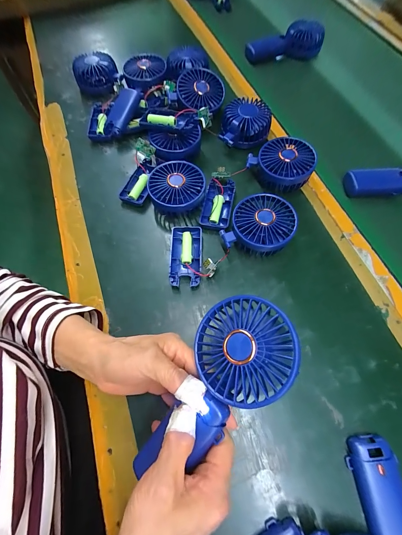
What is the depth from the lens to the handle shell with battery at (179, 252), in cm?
34.7
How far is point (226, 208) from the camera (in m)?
0.376
